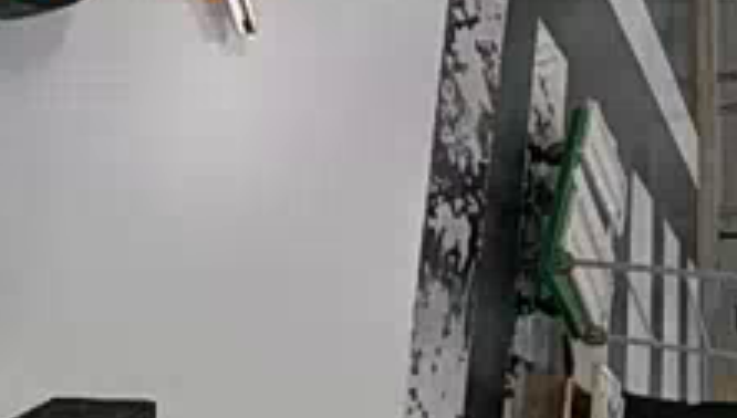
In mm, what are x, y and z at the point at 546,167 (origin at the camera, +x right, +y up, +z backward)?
(780, 182, -3112)

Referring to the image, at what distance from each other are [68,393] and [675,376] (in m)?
5.479

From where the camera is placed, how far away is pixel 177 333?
412 millimetres

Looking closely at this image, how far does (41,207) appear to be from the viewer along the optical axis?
1.141 feet

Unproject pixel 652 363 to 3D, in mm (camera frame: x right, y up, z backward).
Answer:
(1813, -987, -4508)

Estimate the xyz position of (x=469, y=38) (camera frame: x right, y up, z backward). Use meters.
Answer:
(0.363, 0.610, -2.535)

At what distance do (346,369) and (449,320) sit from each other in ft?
5.816

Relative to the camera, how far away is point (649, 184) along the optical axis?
4.812 m

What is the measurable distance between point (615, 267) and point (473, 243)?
19.38 inches

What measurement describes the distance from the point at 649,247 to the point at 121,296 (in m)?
4.659

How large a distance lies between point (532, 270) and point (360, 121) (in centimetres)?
245.1

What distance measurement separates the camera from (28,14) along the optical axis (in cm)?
32.8

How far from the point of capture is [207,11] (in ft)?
1.459

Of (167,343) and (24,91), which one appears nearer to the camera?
(24,91)

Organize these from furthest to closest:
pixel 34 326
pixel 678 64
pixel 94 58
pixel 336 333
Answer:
1. pixel 678 64
2. pixel 336 333
3. pixel 94 58
4. pixel 34 326

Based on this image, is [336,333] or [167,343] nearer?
[167,343]

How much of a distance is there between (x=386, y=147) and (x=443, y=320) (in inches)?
67.08

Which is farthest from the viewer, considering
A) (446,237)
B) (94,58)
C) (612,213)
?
(612,213)

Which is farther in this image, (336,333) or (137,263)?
(336,333)

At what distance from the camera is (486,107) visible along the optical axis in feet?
8.571

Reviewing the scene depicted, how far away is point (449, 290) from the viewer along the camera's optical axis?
2290mm

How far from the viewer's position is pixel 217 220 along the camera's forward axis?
443 millimetres

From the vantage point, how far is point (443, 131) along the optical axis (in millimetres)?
2322
